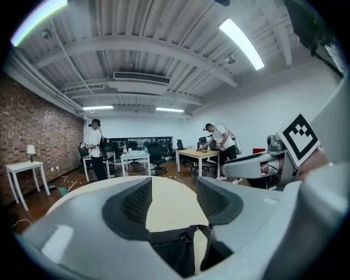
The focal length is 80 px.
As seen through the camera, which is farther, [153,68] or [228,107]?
[228,107]

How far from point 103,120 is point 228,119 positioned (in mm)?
5508

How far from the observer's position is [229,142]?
5.772 ft

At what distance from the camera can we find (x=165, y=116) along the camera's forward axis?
13.592ft

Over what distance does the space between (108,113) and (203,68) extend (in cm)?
397.9

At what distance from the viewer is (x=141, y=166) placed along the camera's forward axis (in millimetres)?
3384

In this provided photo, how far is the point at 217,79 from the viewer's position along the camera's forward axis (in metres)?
2.12

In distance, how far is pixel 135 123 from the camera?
13.355ft

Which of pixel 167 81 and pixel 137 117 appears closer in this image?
pixel 167 81

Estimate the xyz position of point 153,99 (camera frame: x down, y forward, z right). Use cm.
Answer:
(-175.4, 345.3, -96.9)

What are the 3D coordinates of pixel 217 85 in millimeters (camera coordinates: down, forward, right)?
(-1910, 2467, 1541)

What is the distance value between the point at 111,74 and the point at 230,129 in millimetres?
4024

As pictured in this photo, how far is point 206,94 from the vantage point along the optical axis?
10.392 ft

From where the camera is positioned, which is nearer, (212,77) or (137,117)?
(212,77)

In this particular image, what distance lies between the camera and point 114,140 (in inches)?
144.28

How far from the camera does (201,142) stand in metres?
2.99

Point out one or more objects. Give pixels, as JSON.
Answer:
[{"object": "bag", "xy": [175, 249]}]

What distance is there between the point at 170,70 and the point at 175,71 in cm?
12.4
